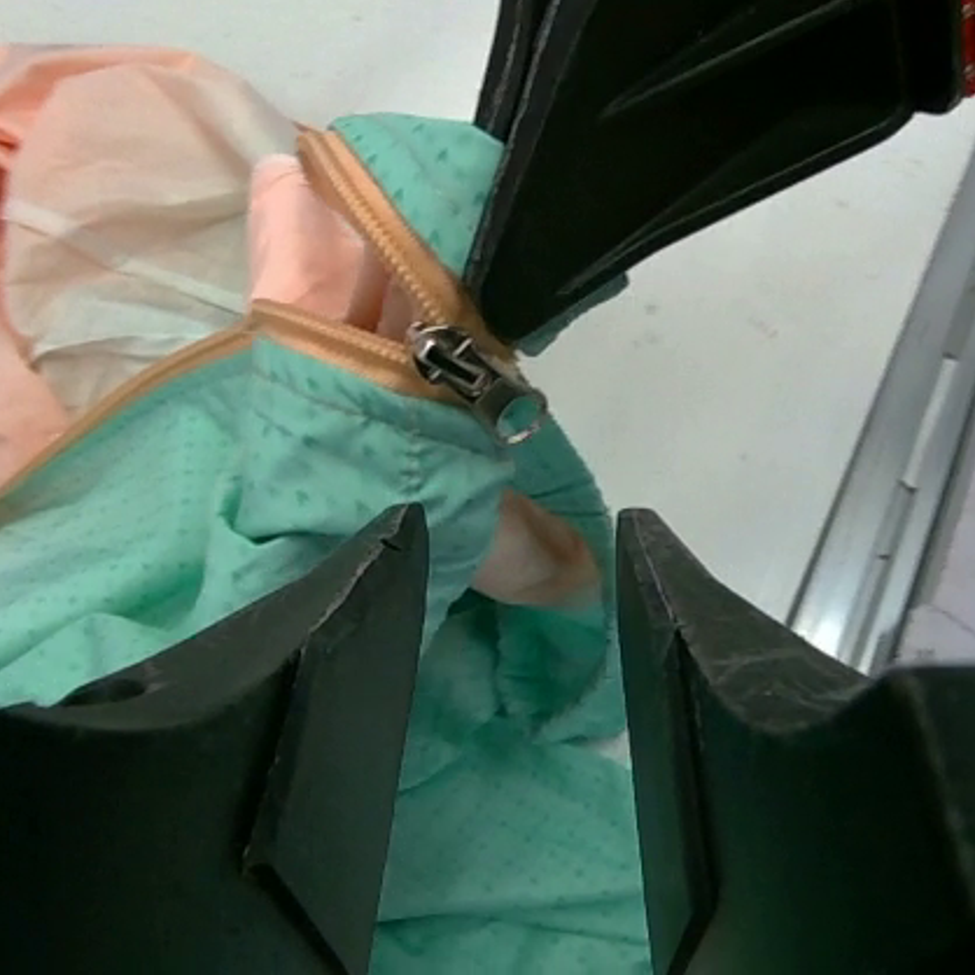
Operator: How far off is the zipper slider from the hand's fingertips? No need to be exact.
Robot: 2 cm
